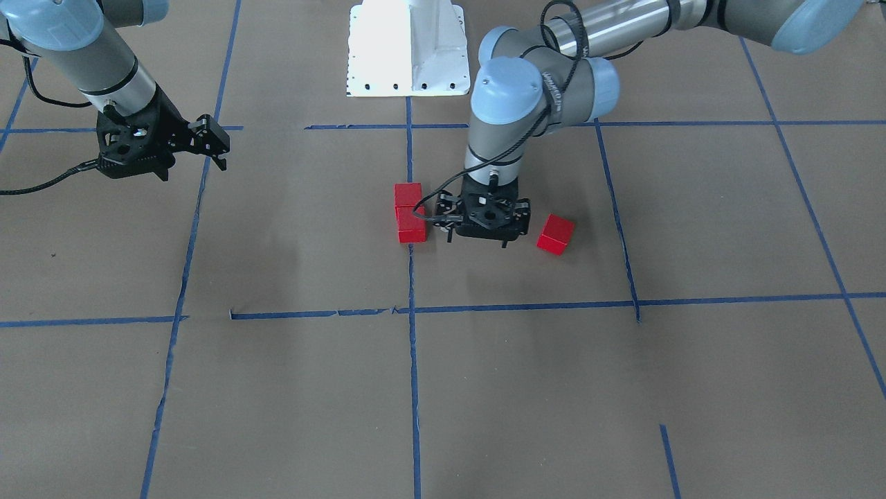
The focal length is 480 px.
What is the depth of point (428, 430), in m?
0.753
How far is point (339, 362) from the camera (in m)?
0.793
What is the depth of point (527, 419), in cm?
76.9
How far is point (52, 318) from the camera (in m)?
0.806
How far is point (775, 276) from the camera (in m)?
0.889
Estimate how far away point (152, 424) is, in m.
0.746
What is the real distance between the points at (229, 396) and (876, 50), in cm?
160.1
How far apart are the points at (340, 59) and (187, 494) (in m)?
0.878
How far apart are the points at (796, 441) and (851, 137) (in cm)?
69.1
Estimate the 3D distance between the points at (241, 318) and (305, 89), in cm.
50.7
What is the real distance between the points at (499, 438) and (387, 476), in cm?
18.1
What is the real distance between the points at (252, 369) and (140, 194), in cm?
41.7
